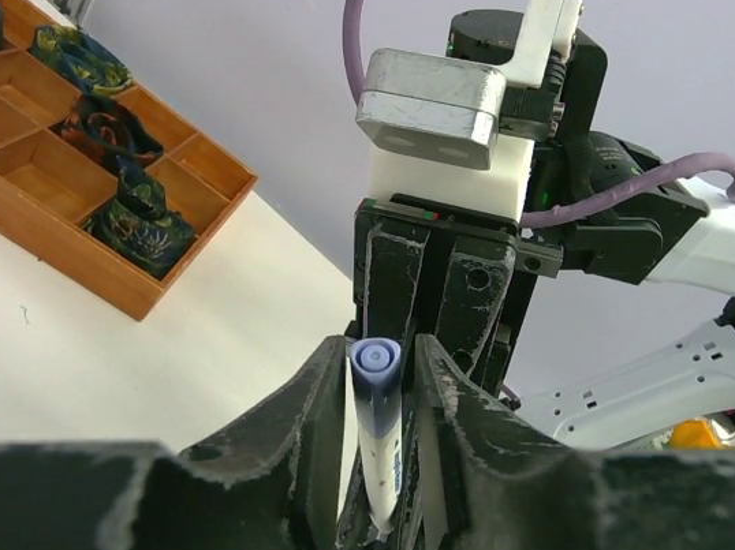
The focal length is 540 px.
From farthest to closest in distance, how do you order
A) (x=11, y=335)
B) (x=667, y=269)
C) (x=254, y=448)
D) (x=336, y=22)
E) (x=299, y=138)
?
1. (x=299, y=138)
2. (x=336, y=22)
3. (x=11, y=335)
4. (x=667, y=269)
5. (x=254, y=448)

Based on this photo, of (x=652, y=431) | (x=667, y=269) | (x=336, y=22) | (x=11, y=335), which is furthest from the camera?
(x=336, y=22)

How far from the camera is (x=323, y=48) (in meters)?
0.70

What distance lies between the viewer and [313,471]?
7.1 centimetres

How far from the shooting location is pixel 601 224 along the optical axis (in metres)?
0.26

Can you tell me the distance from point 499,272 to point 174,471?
158 millimetres

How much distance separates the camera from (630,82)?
0.62 meters

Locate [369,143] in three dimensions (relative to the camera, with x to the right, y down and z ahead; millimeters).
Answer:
(3, -181, 737)

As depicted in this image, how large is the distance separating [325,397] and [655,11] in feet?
2.22

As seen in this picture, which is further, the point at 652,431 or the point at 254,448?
the point at 652,431

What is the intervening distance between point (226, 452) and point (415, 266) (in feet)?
0.42

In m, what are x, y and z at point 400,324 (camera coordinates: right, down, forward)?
(0.013, 0.018, 0.200)

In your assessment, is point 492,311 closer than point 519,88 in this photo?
No

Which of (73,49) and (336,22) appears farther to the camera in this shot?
(336,22)

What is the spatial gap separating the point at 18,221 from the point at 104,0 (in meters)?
0.48

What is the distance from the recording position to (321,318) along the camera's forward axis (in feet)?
2.13

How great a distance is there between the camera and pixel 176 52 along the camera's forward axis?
0.76m

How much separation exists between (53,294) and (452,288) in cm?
38.5

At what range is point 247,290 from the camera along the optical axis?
599 mm

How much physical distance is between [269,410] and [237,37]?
2.436 feet

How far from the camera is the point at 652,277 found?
30.5cm

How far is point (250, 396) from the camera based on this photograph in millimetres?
506

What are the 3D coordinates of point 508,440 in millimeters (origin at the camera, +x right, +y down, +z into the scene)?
(20, 24, 76)
